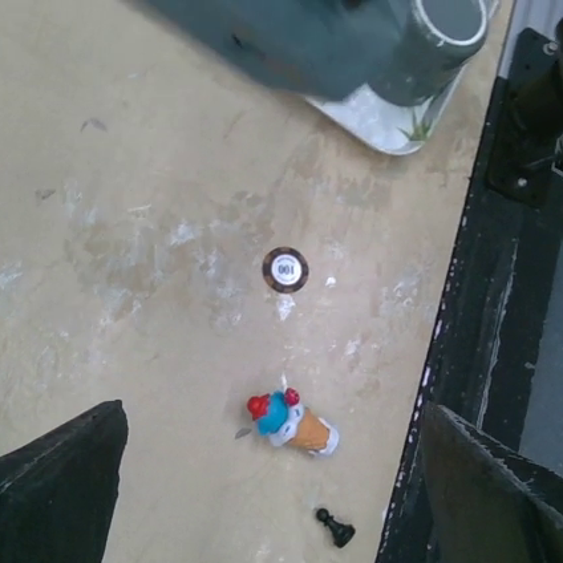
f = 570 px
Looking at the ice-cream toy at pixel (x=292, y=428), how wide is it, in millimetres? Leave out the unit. 37
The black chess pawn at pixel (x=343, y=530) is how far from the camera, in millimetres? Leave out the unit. 449
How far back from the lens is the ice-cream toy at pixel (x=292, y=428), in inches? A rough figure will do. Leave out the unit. 17
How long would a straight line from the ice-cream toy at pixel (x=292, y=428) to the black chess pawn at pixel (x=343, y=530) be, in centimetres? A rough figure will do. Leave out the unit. 10
